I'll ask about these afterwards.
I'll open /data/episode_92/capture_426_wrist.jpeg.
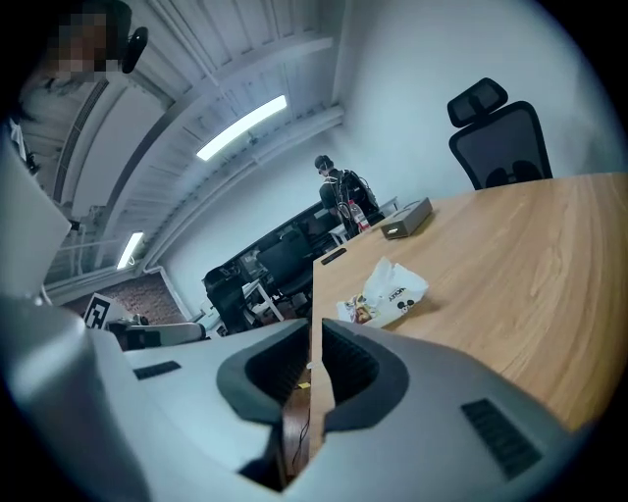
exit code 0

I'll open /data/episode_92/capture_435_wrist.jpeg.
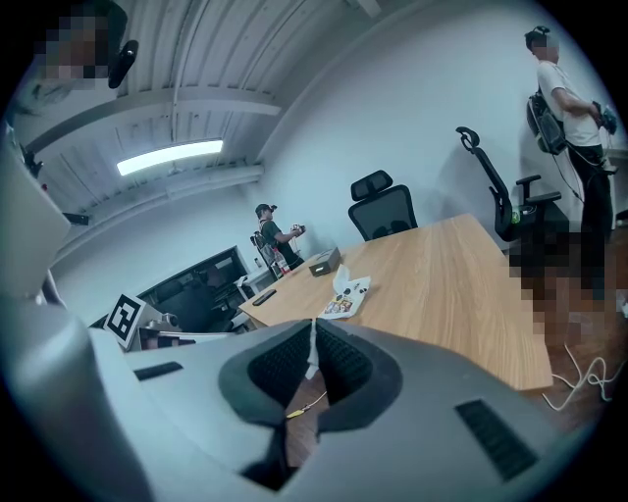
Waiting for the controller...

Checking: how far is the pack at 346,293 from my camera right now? 0.40m
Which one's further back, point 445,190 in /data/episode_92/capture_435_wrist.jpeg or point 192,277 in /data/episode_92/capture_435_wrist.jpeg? point 192,277 in /data/episode_92/capture_435_wrist.jpeg
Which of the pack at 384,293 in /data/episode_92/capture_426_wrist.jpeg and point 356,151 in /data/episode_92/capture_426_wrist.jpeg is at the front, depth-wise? the pack at 384,293 in /data/episode_92/capture_426_wrist.jpeg
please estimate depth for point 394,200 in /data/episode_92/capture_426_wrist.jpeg 1.87m
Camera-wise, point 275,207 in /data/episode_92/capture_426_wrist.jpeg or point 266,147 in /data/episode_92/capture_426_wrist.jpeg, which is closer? point 266,147 in /data/episode_92/capture_426_wrist.jpeg
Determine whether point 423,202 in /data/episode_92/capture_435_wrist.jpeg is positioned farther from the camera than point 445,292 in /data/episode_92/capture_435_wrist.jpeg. yes
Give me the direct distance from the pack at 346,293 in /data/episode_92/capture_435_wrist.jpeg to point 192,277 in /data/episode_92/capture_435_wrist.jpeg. 3.07m
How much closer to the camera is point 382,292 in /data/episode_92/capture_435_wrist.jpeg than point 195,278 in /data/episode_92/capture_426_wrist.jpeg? 2.60m
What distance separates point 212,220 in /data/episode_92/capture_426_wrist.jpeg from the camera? 2.86m
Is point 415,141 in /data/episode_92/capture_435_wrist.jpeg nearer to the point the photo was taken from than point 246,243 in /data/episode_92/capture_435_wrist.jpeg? yes
